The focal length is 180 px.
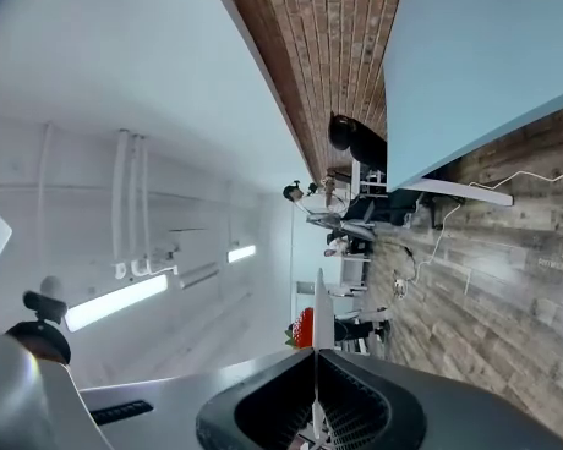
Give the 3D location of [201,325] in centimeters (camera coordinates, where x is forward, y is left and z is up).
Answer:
(302.1, 154.0, -178.3)

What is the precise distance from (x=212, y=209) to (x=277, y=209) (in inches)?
76.18

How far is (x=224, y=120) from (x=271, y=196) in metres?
3.370

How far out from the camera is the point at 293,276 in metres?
4.795

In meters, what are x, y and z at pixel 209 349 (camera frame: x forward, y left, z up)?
(3.121, 1.521, -2.380)

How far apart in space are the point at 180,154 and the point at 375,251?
373.6 cm

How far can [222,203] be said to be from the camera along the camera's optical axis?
3.502m

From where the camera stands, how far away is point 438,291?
115.9cm

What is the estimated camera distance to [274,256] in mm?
4906

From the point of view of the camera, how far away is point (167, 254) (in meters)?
2.003

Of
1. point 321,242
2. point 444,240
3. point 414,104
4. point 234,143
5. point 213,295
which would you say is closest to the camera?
point 414,104

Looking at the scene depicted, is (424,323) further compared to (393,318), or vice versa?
(393,318)

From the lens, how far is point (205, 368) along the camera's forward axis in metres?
2.866

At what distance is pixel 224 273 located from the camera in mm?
3846

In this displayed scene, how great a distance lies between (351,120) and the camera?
1119mm

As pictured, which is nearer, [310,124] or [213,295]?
[310,124]

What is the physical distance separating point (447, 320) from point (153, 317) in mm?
3326

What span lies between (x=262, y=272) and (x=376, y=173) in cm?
398.5

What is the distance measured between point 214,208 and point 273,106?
2361 millimetres

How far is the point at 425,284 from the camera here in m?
1.413

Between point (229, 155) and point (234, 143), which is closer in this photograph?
point (234, 143)

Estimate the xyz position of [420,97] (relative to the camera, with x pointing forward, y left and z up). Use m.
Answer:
(0.411, -0.387, 0.406)

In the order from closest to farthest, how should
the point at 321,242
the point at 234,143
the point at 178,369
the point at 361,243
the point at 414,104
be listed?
the point at 414,104 < the point at 234,143 < the point at 178,369 < the point at 361,243 < the point at 321,242
